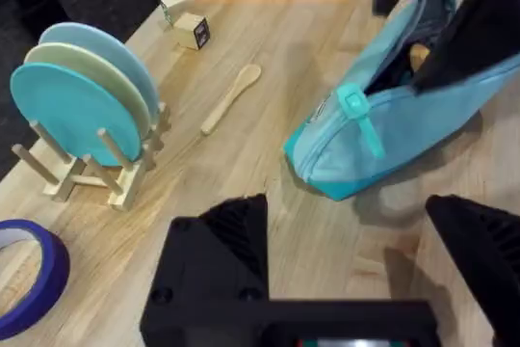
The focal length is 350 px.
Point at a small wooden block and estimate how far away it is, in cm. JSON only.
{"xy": [191, 28], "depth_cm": 42.5}
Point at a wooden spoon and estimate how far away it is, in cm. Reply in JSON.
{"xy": [248, 75], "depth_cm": 41.1}
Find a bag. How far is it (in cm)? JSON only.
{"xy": [364, 134], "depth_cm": 25.5}
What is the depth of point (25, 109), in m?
0.309
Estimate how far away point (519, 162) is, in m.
0.328
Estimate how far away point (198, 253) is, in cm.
13.8
